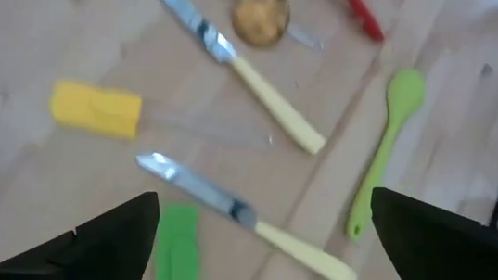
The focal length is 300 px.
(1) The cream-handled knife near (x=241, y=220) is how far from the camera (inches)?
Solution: approx. 9.3 in
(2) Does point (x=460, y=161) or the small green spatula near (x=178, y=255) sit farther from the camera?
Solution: point (x=460, y=161)
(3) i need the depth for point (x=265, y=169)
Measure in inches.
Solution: approx. 10.0 in
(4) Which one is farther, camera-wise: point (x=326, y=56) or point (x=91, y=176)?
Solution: point (x=326, y=56)
